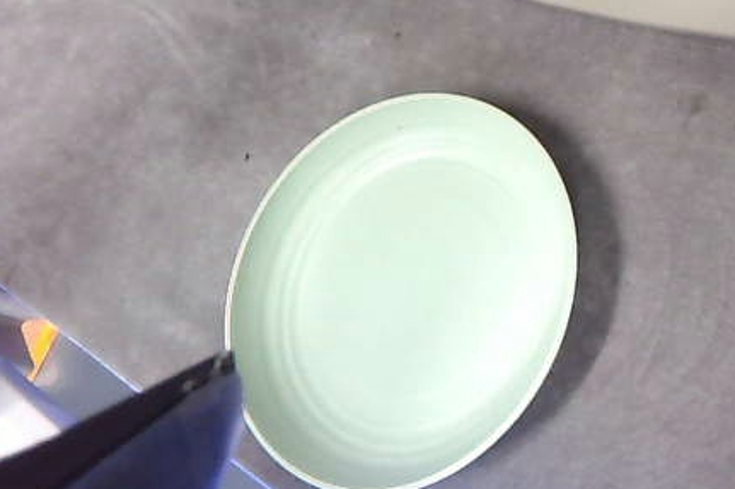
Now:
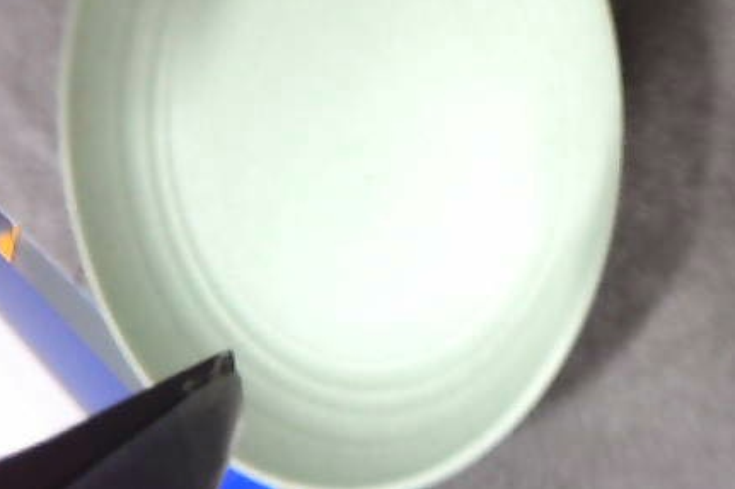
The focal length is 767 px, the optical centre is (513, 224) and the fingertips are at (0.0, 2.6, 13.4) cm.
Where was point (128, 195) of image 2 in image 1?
[264, 341]
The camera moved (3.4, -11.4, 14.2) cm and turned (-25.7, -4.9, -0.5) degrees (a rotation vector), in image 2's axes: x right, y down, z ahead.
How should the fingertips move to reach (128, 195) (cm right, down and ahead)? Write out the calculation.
In image 1: (264, 341)
Lens distortion: small
Without the rotation = (264, 341) rotated by (25.7, 4.9, 0.5) degrees = (329, -12)
Disparity in y = -12 − 195 = -207 px
Pixels from centre = -12 − 224 = -236 px
Depth = (focal length × move down − pixels from centre × move ahead) / disparity = (767 × (-11.4) − (-236) × 14.2) / (-207) = (-8743.8 − (-3351.2)) / (-207) = -5392.6 / (-207) = 26.1 cm
Right of the camera ≈ -12.9 cm
Down from the camera ≈ -1.0 cm
From the fingertips = (right, down, depth) − fingertips = (-12.9, -1.0, 26.1) − (0.0, 2.6, 13.4) = (-12.9, -3.6, 12.7) cm
Between the fingers? no
